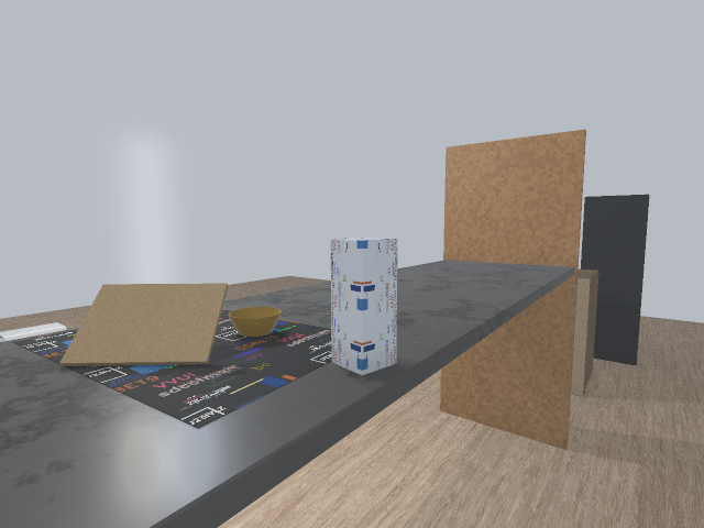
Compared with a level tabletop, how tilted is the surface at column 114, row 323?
40°.

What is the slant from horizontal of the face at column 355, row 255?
90°.

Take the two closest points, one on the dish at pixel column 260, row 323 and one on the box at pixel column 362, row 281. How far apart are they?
144 mm.

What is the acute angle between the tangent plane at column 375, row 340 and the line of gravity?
0°.

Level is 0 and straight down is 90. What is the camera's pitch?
6°.

